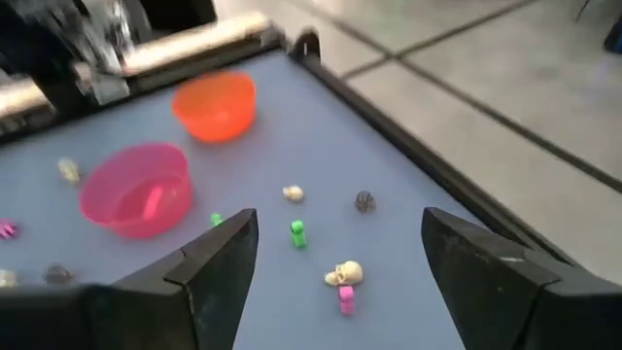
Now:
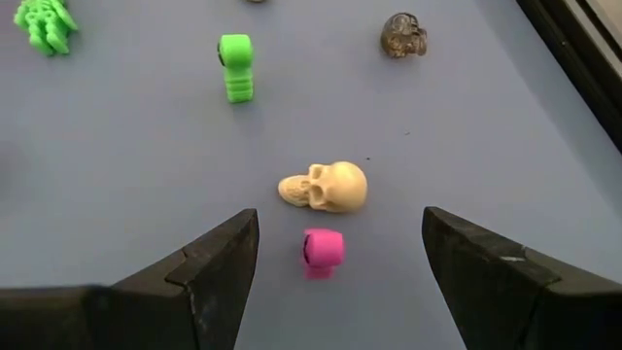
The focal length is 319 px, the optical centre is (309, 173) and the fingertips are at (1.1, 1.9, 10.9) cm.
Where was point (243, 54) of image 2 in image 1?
[300, 227]
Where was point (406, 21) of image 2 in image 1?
[365, 194]
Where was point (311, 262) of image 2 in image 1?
[341, 300]
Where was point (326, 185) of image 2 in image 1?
[343, 272]
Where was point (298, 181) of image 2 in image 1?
[332, 274]
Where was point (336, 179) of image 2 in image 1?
[347, 268]
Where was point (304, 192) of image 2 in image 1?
[335, 278]
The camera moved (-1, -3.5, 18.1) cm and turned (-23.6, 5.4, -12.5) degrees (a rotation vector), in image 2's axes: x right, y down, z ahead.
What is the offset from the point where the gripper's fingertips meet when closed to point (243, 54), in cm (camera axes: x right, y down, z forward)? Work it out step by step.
Match in image 1: (300, 227)
Lens distortion: small
With the camera's turn undone = (300, 227) rotated by (23.6, -5.4, 12.5) degrees = (272, 88)
Disparity in y = 88 - 54 = 34 px
Pixels from centre = 88 - 173 = -85 px
Depth = (focal length · move down - pixels from centre · move ahead) / disparity = (319 · (-3.5) - (-85) · 18.1) / 34 = (-1116.5 - (-1538.5)) / 34 = 422 / 34 = 12.4 cm
Right of the camera = (x - centre x) · depth / focal length = (243 - 309) · 12.4 / 319 = -2.6 cm
Down from the camera = (y - centre y) · depth / focal length = (54 - 173) · 12.4 / 319 = -4.6 cm
Offset = (right, down, depth) - fingertips = (-2.6, -4.6, 12.4) - (1.1, 1.9, 10.9) = (-3.7, -6.5, 1.5) cm
Is that point where the fingertips would close? no
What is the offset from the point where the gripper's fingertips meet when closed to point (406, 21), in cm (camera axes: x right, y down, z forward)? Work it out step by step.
Match in image 1: (365, 194)
Lens distortion: small
With the camera's turn undone = (365, 194) rotated by (23.6, -5.4, 12.5) degrees = (345, 69)
Disparity in x = 345 - 406 = -61 px
Pixels from centre = 345 - 309 = 36 px
Depth = (focal length · move right - pixels from centre · move ahead) / disparity = (319 · (-1) - 36 · 18.1) / (-61) = (-319 - 651.6) / (-61) = -970.6 / (-61) = 15.9 cm
Right of the camera = (x - centre x) · depth / focal length = (406 - 309) · 15.9 / 319 = 4.8 cm
Down from the camera = (y - centre y) · depth / focal length = (21 - 173) · 15.9 / 319 = -7.6 cm
Offset = (right, down, depth) - fingertips = (4.8, -7.6, 15.9) - (1.1, 1.9, 10.9) = (3.7, -9.5, 5.0) cm
Is that point where the fingertips would close? no
